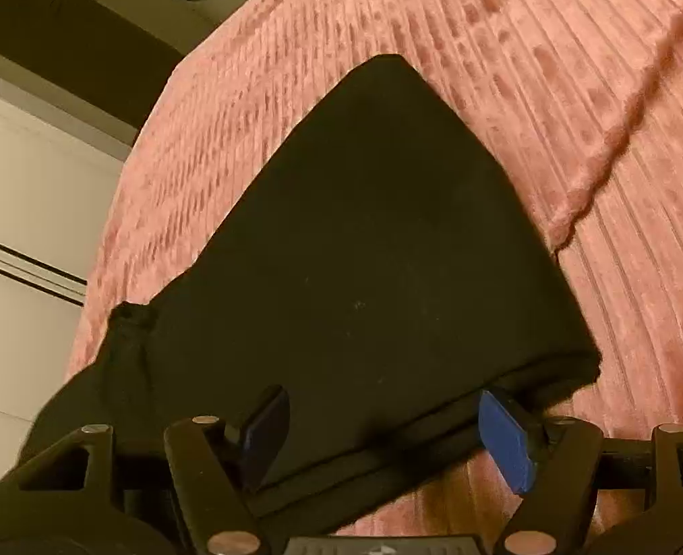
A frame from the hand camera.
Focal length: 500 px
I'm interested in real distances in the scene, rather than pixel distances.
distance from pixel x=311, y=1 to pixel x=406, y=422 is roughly four hundred one millimetres
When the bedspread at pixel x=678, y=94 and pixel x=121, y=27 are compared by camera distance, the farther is pixel x=121, y=27.
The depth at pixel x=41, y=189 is one thousand two hundred eighty-three millimetres.
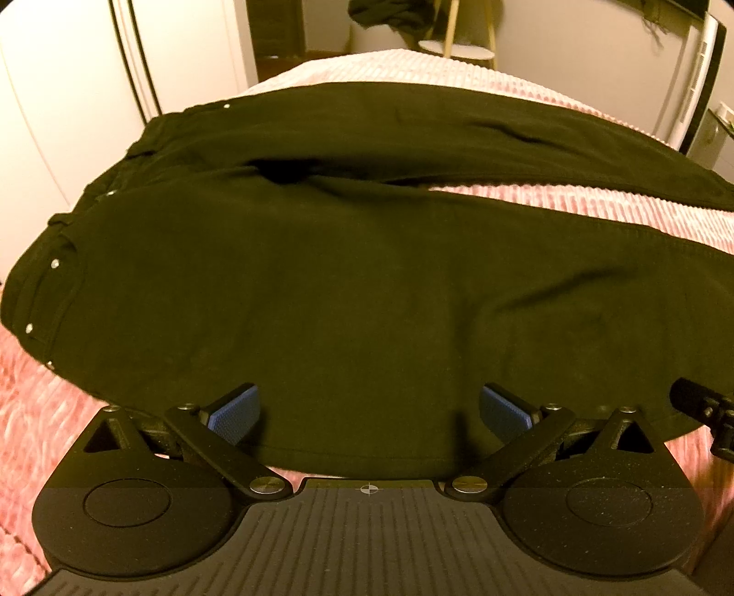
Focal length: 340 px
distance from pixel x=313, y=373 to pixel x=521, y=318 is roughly one hundred twenty-five millimetres
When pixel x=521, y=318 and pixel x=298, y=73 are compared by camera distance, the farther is pixel x=298, y=73.
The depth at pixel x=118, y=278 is one hundred ninety-two millimetres.
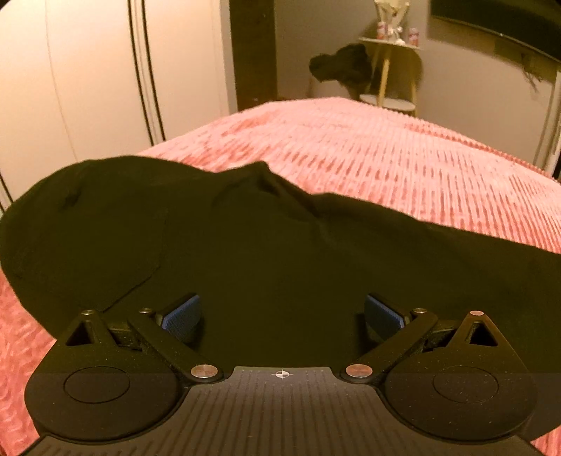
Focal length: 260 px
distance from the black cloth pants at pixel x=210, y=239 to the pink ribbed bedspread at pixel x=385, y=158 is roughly two hundred ninety millimetres
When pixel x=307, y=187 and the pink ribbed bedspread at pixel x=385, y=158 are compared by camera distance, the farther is the pink ribbed bedspread at pixel x=385, y=158.
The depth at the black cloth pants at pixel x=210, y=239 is two hundred seven millimetres.
